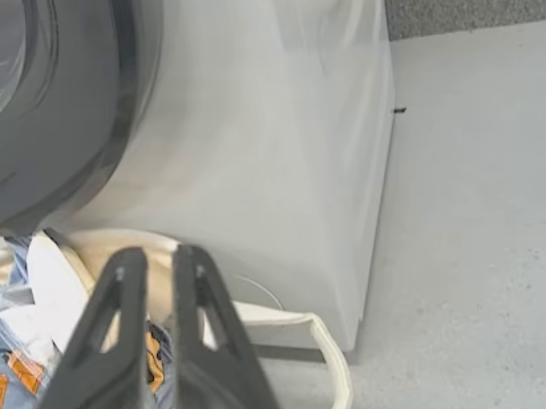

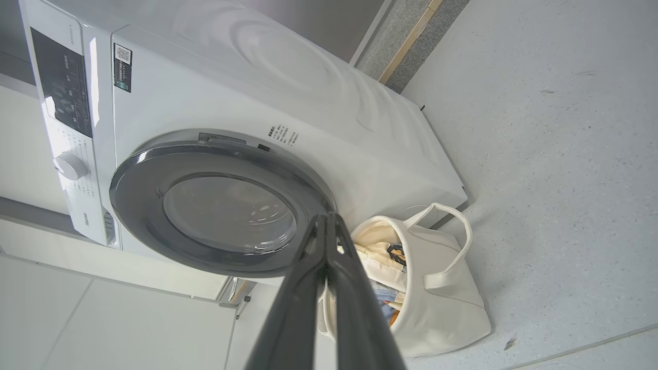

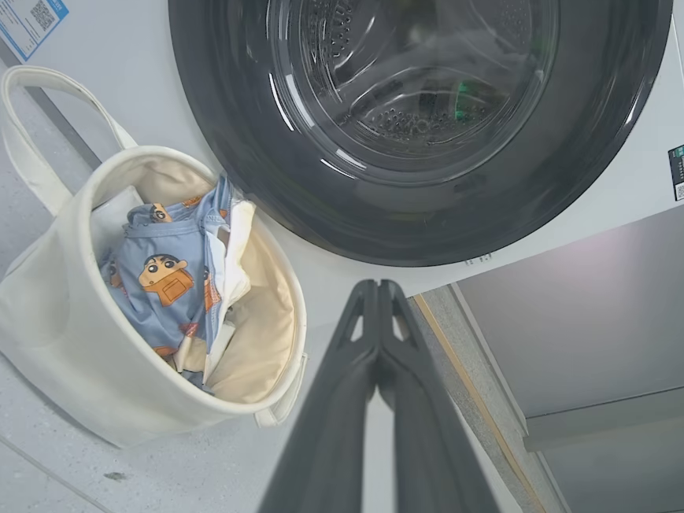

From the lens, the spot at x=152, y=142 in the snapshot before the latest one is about 421mm away.
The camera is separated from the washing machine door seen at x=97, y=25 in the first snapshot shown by 390mm.
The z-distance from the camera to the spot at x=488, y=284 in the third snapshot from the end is 703mm.
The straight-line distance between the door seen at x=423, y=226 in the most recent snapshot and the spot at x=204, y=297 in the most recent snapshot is 258mm.
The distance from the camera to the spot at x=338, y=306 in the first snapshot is 596mm.
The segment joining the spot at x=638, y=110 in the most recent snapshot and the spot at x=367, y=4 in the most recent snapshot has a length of 295mm.
